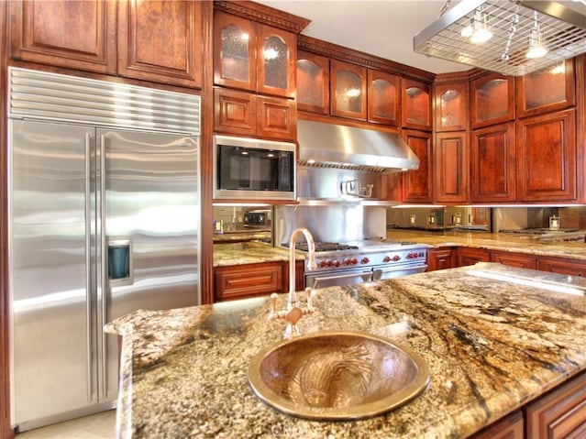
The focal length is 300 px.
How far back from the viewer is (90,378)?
1785 mm

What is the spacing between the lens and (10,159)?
161 centimetres

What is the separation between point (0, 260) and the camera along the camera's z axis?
160cm

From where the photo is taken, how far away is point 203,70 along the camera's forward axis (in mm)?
2116

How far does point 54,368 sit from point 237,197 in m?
1.50

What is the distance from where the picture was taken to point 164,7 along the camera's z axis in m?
1.98

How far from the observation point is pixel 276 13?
2.37m

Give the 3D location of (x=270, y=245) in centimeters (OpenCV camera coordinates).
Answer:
(-23, 26, 305)

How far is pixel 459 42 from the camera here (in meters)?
1.39

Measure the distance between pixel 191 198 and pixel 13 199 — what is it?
0.92 metres

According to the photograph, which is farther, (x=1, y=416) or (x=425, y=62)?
(x=425, y=62)

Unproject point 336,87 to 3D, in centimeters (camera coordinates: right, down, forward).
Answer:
(43, -132, 298)

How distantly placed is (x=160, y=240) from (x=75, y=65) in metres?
1.14

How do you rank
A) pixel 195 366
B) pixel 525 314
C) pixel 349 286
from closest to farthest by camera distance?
pixel 195 366 → pixel 525 314 → pixel 349 286

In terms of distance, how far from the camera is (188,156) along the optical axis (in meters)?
2.04

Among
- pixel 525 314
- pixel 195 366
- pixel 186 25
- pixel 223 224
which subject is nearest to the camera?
pixel 195 366

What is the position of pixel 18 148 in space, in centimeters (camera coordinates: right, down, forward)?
(-150, -39, 163)

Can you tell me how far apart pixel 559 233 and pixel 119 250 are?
454 centimetres

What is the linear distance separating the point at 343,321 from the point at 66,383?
176 centimetres

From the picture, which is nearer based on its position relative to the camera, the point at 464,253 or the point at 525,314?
the point at 525,314

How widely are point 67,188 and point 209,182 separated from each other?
32.3 inches

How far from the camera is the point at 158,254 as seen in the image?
194 cm
